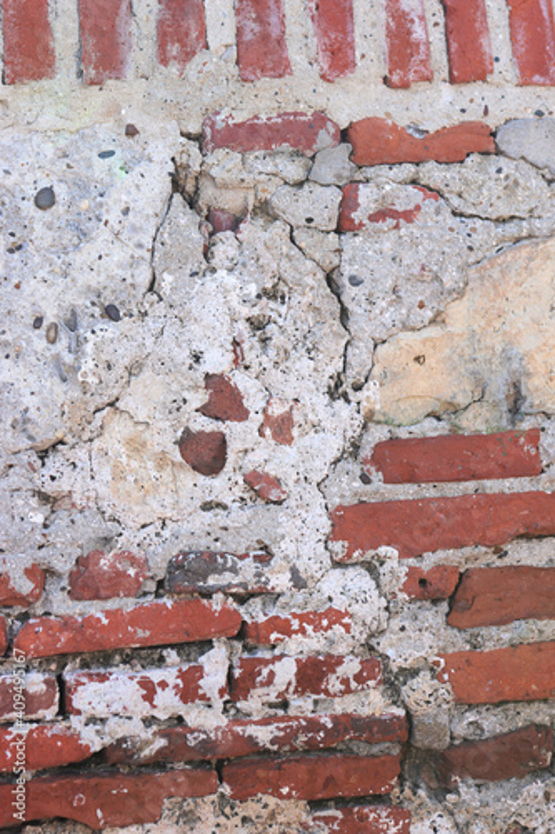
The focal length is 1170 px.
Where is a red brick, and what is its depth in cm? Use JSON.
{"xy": [255, 738], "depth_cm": 140.4}
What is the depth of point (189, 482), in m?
1.425
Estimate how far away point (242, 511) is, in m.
1.428
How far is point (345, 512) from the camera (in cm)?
143.7
